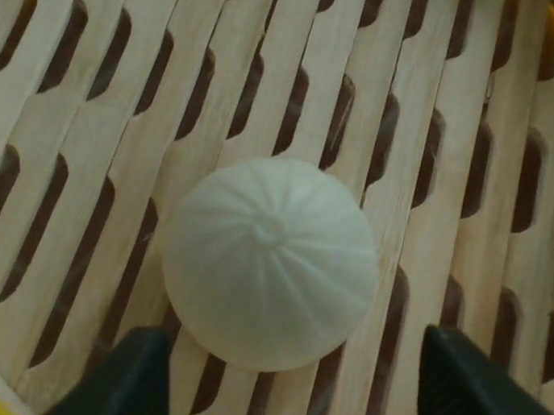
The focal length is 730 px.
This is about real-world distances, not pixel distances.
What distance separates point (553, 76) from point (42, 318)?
161mm

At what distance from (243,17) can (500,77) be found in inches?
3.12

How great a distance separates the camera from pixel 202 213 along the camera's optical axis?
0.545 feet

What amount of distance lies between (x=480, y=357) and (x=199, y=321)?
7.2cm

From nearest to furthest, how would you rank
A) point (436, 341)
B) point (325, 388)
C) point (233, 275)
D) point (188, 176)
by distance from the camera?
point (436, 341)
point (233, 275)
point (325, 388)
point (188, 176)

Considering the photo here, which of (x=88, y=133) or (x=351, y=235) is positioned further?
(x=88, y=133)

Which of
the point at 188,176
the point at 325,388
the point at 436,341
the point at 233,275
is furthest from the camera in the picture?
the point at 188,176

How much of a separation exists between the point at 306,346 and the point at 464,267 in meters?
0.059

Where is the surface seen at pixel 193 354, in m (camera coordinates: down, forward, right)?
(0.037, 0.182, -0.021)

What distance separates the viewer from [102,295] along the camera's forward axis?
187 mm

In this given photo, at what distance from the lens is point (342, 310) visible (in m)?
0.164

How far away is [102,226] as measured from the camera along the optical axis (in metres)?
0.195

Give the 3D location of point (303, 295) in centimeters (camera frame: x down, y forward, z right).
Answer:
(1.9, 15.9, 0.6)

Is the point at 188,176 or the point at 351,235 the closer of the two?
the point at 351,235

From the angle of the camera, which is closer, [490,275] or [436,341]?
[436,341]

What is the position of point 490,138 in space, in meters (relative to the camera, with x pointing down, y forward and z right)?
(-0.020, 0.212, 0.062)

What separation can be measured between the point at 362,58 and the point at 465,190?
0.050m

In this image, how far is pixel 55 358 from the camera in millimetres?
177

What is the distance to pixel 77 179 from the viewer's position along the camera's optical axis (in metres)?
0.199

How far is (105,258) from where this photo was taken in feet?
0.627

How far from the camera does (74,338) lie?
181mm

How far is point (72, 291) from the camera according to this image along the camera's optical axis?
186mm

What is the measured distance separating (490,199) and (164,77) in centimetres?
10.0
